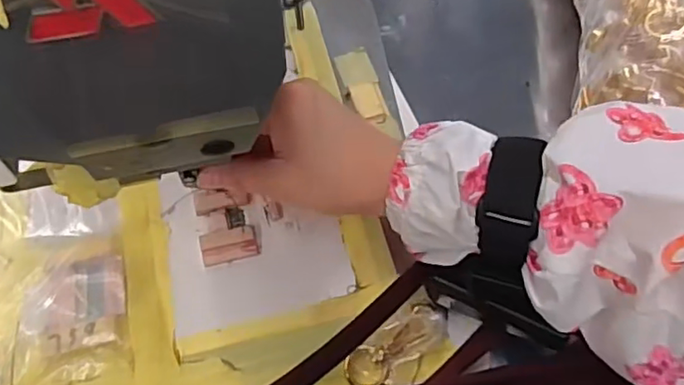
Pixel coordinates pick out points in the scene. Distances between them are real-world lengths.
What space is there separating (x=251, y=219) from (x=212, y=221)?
23 millimetres

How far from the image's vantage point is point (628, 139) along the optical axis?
9.69 inches

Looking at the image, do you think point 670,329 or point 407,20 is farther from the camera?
point 407,20

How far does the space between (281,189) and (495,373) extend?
5.85 inches

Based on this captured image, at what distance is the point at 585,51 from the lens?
0.368 m

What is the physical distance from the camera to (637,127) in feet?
0.816

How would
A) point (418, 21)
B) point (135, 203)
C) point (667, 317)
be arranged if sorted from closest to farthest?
point (667, 317) → point (135, 203) → point (418, 21)

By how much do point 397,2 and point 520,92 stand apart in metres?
0.116

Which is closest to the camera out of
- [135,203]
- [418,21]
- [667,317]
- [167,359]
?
[667,317]

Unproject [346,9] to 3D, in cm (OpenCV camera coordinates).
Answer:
(0.4, -13.7, 42.8)

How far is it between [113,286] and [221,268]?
59 mm

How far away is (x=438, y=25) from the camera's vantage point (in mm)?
430

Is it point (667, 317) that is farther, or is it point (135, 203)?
point (135, 203)

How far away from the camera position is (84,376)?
30.3cm

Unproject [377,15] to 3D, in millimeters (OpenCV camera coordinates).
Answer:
(27, -133, 431)

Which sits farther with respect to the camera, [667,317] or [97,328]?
[97,328]

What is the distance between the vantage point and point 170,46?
0.573ft

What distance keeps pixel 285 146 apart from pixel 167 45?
121mm

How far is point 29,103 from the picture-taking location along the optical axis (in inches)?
7.30

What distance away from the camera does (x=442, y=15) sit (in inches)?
17.13

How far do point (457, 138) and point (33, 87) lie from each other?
0.573 feet

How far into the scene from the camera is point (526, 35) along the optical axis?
1.439ft

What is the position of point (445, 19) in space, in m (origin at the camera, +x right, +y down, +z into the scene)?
(0.078, -0.130, 0.433)
